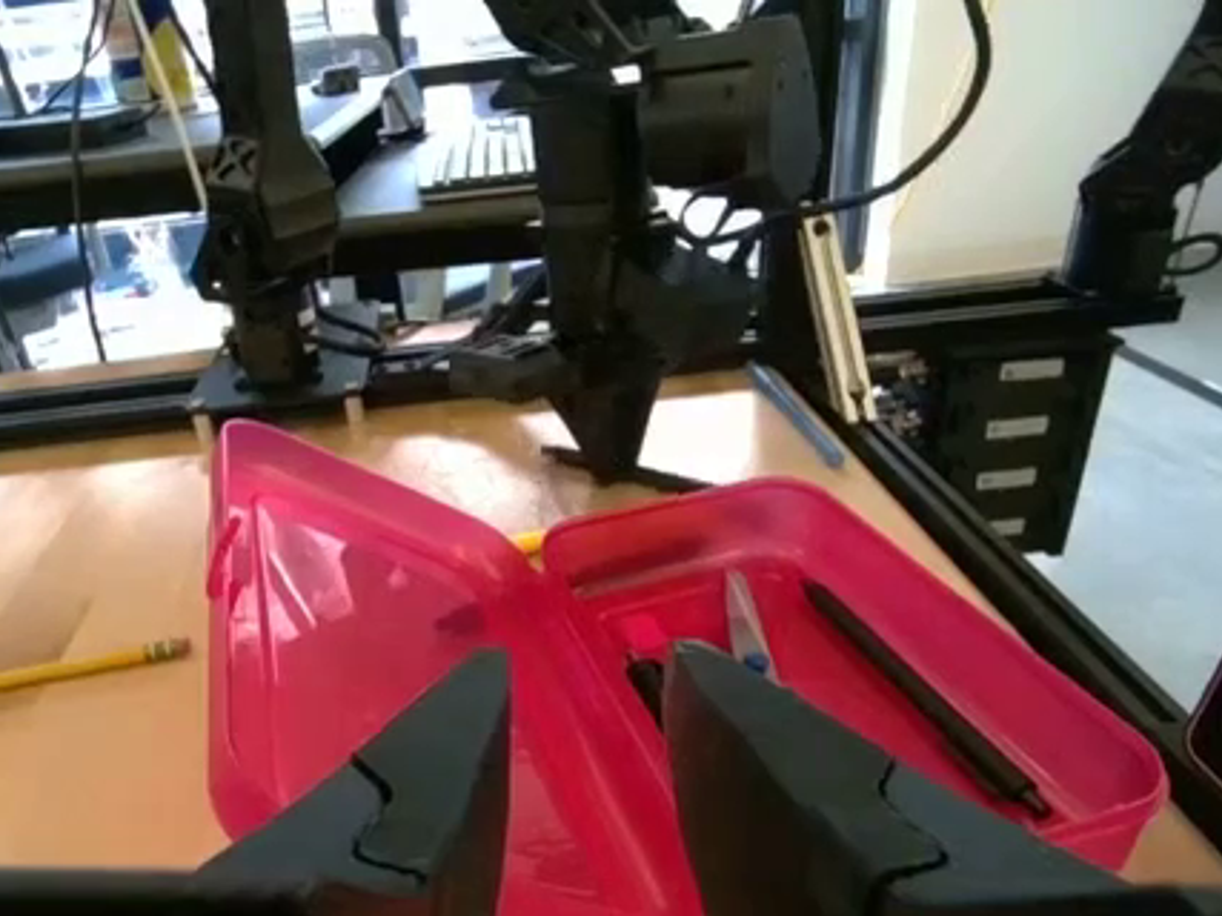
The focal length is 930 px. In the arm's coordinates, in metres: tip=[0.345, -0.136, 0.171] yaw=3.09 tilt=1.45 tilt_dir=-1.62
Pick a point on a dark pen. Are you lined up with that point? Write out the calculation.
Dark pen: at (925, 702)
Going straight down, the gripper lands: below the image
Offset right in the image ~ 0.146 m
Offset up in the image ~ 0.187 m
Image right, in the arm's axes = (cos(yaw), sin(yaw)) = (cos(3.09), sin(3.09)) = (-0.999, 0.052)
Image up, in the arm's axes = (-sin(yaw), cos(yaw)) = (-0.052, -0.999)
Move = offset right * image right + offset up * image up = 0.146 * (-0.999, 0.052) + 0.187 * (-0.052, -0.999) = (-0.156, -0.179) m
Goal = tip + move = (0.345, -0.136) + (-0.156, -0.179) = (0.189, -0.315) m
Length of the move = sqrt((-0.156)**2 + (-0.179)**2) = 0.237 m
Lined up (within 0.02 m)? 0.237 >= 0.02, so no
